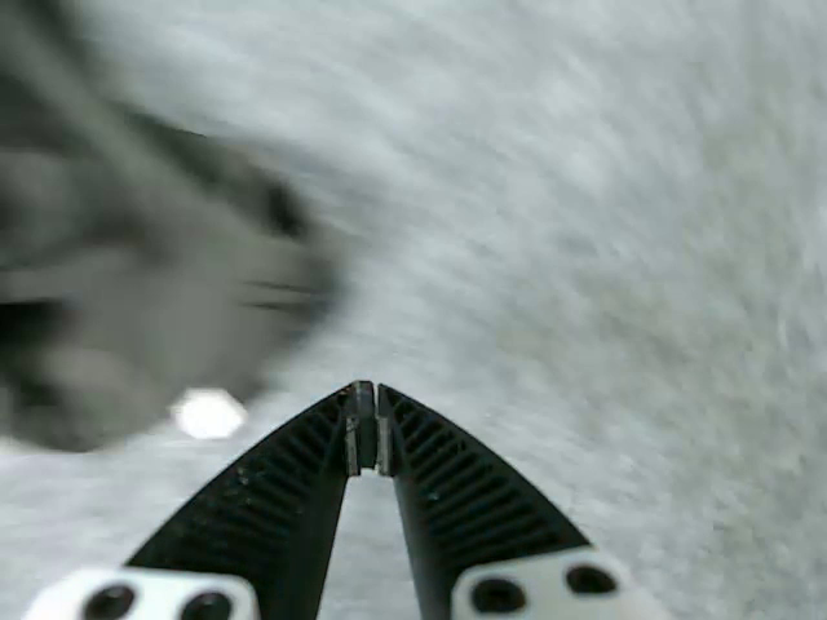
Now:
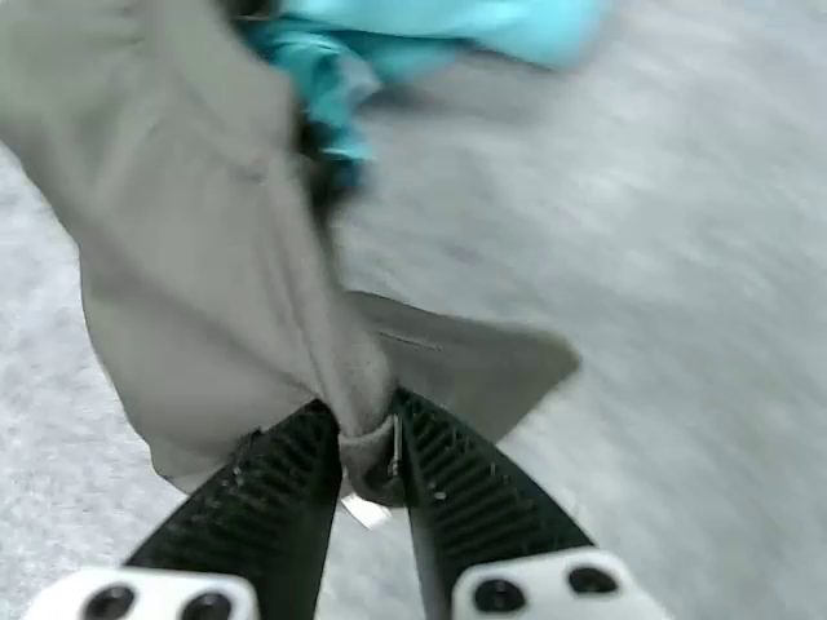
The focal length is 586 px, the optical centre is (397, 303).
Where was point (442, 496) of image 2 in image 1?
on the gripper
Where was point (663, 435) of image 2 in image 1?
[640, 290]
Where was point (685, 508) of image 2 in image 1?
[669, 391]
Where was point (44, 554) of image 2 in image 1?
out of view
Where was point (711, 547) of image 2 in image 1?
[704, 443]
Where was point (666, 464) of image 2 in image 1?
[643, 331]
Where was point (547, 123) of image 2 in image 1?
out of view
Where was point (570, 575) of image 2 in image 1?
on the gripper
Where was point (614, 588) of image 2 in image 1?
on the gripper
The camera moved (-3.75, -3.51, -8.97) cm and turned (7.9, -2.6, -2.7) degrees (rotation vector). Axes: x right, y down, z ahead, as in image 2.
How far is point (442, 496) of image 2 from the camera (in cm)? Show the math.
Same point in image 1: it moves with the camera, so can't triangulate
Depth by eye: about 9.4 cm
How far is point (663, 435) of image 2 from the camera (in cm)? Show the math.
Same point in image 1: (640, 290)
Lens distortion: small
With the camera's turn undone = (640, 290) rotated by (-7.9, 2.6, 2.7) degrees = (672, 384)
Parallax in y = 384 - 435 = -51 px
Pixels from centre = 384 - 303 = 81 px
Depth = (focal length * move down - pixels from centre * move ahead) / parallax = (586 * (-3.51) - 81 * (-8.97)) / (-51) = (-2056.86 - (-726.57)) / (-51) = -1330.29 / (-51) = 26.1 cm
